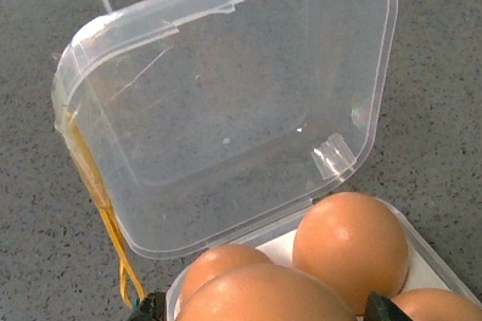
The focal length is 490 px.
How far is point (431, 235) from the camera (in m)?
0.228
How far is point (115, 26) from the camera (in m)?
0.123
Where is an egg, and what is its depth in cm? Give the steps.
Location: (349, 242)
Endpoints: (308, 211), (402, 284)
Span in the image = √((402 − 308)² + (284 − 211)²) = 119 px
Real span ≈ 4.3 cm
Distance = focal length × real span ÷ span in the image = 490 × 4.3 ÷ 119 = 17.7 cm
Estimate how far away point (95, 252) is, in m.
0.262
